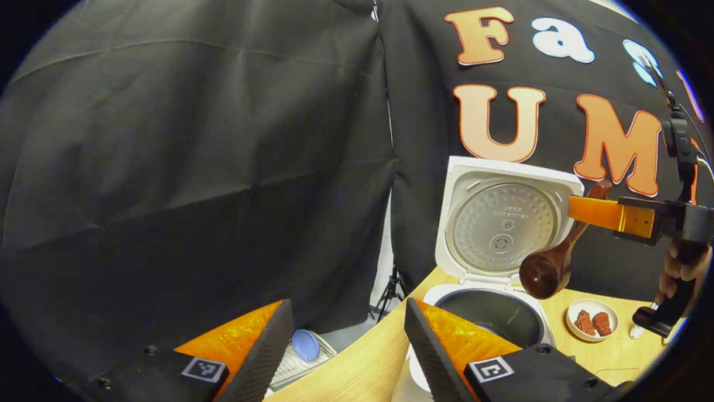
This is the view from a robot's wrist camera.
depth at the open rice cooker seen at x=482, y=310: 401 millimeters.
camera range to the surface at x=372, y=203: 989 millimeters.
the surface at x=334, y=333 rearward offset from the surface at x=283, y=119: 704 millimeters.
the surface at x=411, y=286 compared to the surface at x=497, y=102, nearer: The surface at x=497, y=102.
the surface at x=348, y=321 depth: 1274 millimeters.
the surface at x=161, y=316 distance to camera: 402 millimeters.
